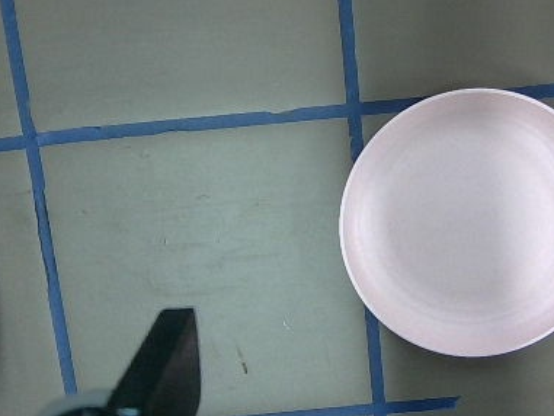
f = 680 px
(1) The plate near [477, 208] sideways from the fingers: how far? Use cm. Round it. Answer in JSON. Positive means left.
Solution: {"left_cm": -7}
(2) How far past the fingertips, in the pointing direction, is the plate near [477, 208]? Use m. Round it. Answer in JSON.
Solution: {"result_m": 0.34}
